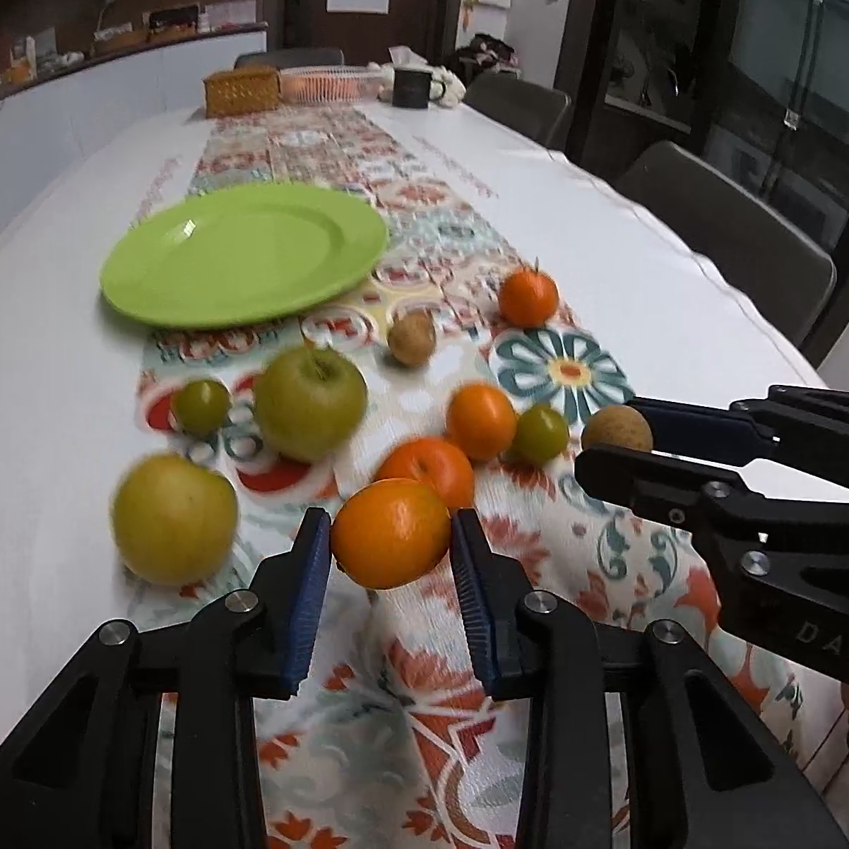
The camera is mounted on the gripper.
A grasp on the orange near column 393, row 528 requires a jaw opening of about 3.5 cm.
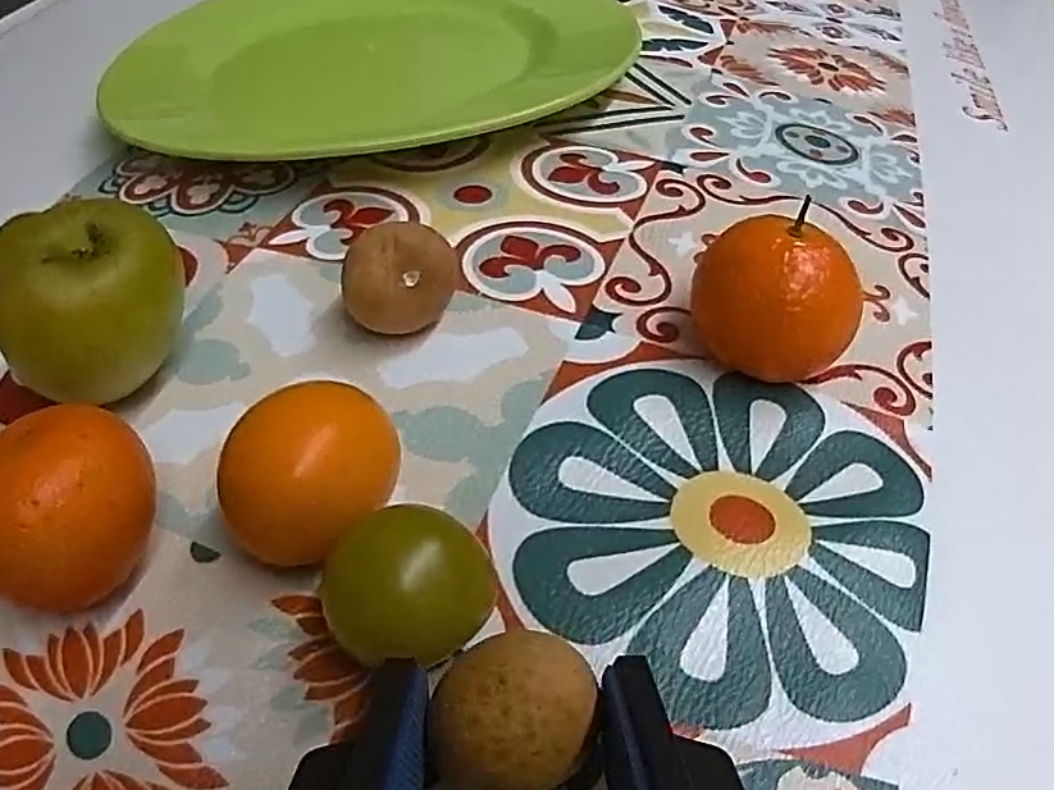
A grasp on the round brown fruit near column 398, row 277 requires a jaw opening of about 2.6 cm.
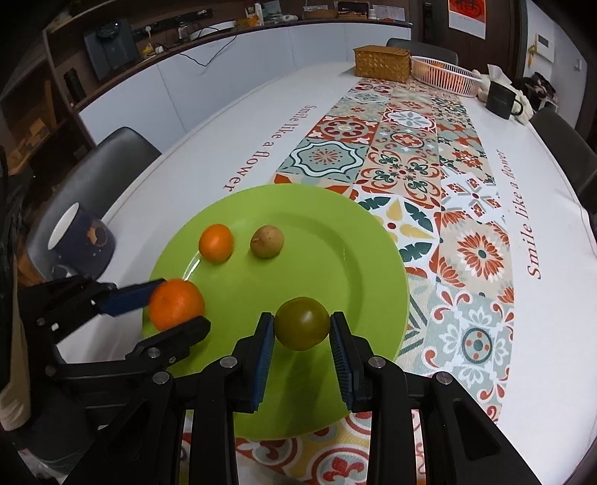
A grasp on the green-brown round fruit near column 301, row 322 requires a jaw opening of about 2.8 cm.
